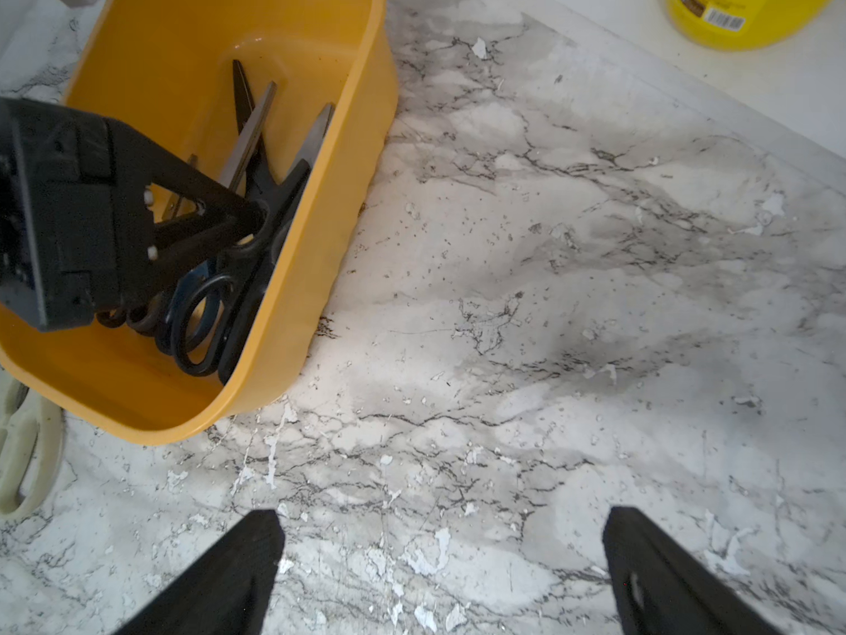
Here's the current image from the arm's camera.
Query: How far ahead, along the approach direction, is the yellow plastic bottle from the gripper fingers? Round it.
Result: 14 cm in the pointing direction.
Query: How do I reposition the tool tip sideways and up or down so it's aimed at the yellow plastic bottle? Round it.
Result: 13 cm to the right and 13 cm up in the gripper frame.
